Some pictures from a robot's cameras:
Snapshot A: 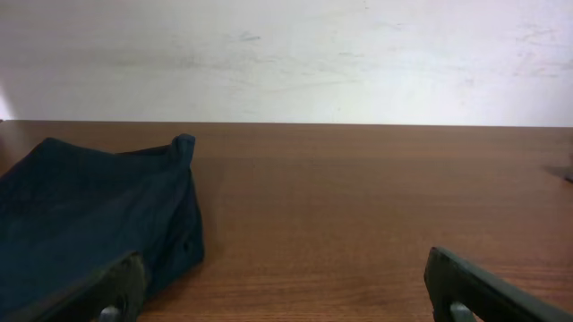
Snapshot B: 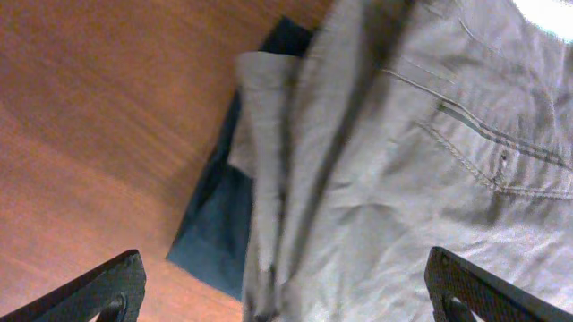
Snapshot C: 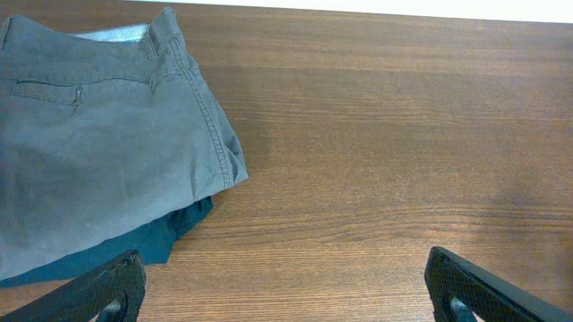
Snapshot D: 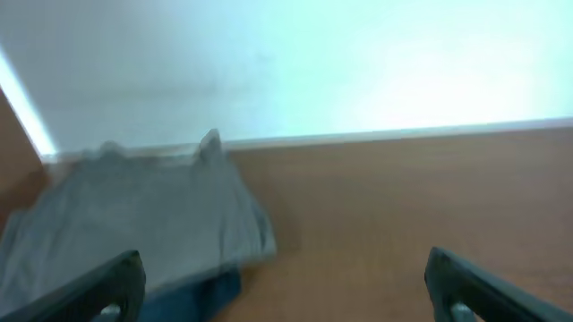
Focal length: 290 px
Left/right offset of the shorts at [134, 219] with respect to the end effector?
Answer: left 16.3 cm
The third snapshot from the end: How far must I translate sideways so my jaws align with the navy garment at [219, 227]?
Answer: left 5.5 cm
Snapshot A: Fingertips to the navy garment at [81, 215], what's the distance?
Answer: ~27.0 cm
